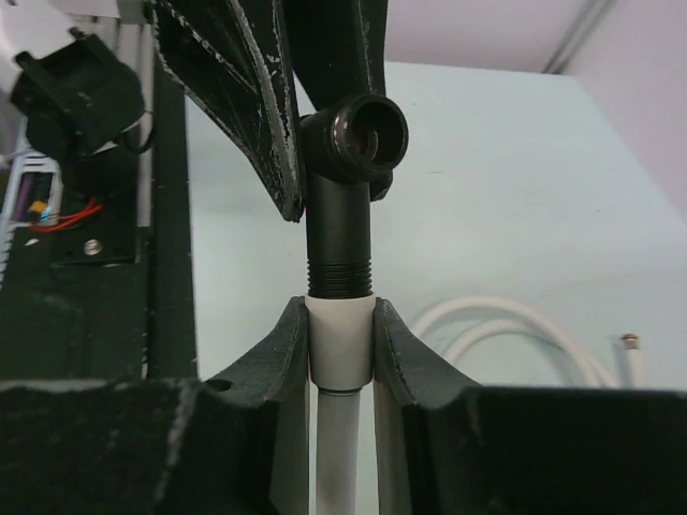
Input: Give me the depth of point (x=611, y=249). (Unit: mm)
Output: Point (x=611, y=249) sits about 553 mm away.
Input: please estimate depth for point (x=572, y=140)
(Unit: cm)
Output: Depth: 67.4 cm.
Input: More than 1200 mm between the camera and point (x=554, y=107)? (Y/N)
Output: N.
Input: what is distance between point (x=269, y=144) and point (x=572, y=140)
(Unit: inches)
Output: Roughly 27.2 in in a straight line.
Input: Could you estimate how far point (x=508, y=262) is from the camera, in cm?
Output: It's 50.2 cm away.
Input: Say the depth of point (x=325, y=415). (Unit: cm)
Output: The depth is 13.3 cm.
